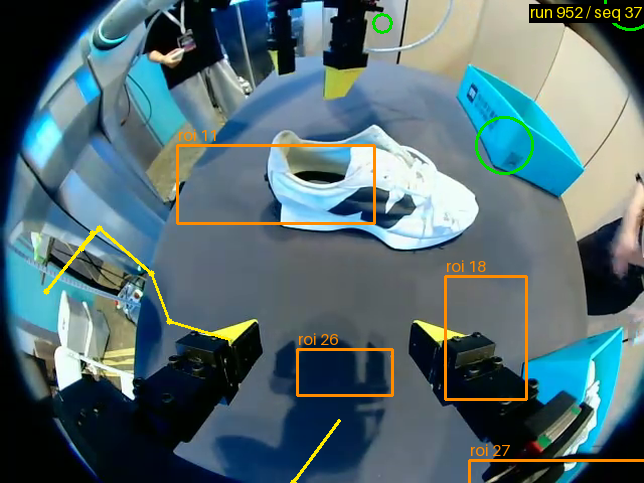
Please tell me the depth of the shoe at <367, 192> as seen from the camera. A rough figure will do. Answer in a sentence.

The range from the camera to the shoe at <367, 192> is 22 cm.

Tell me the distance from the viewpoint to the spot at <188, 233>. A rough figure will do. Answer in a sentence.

Measured from the camera, the spot at <188, 233> is 29 cm away.

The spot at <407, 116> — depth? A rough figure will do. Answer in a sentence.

The range from the camera to the spot at <407, 116> is 41 cm.

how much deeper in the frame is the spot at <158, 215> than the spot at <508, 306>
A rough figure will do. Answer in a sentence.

How much farther the spot at <158, 215> is than the spot at <508, 306> from the camera: 27 cm.

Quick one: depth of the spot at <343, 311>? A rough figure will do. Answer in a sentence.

The estimated depth of the spot at <343, 311> from the camera is 25 cm.

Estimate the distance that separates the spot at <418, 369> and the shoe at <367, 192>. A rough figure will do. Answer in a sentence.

The distance separating the spot at <418, 369> and the shoe at <367, 192> is roughly 22 cm.

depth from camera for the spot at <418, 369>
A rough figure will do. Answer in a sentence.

Measured from the camera, the spot at <418, 369> is 22 cm away.

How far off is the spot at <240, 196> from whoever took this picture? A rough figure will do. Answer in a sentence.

The depth of the spot at <240, 196> is 31 cm.

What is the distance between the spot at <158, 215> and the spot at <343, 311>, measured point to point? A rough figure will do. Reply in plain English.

Straight-line distance, the spot at <158, 215> to the spot at <343, 311>: 68 cm.

